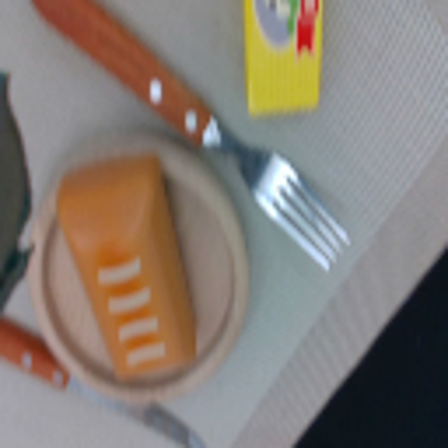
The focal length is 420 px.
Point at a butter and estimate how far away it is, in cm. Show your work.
Pixel: (285, 36)
Edges: (246, 57), (320, 57)
Size in pixels = 320 - 246 = 74 px
Actual size ~ 3.5 cm
Depth = focal length * actual size / size in pixels = 420 * 3.5 / 74 = 19.9 cm
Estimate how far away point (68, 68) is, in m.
0.22
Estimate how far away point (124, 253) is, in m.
0.21
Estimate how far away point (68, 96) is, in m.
0.23
